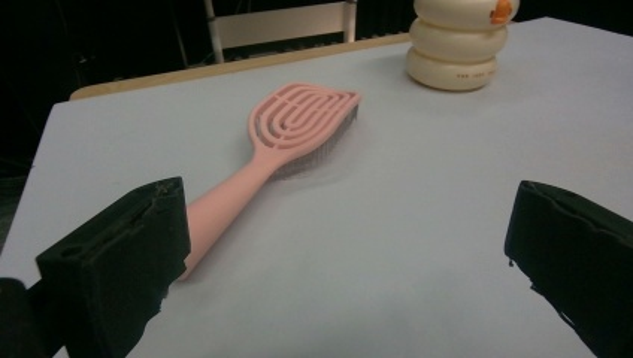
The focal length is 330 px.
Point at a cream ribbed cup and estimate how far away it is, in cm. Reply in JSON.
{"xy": [457, 41], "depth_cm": 32.7}
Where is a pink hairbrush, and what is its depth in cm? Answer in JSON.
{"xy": [282, 146], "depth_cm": 24.1}
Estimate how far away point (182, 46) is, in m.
1.54
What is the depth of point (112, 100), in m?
0.36
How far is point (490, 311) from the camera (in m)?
0.17
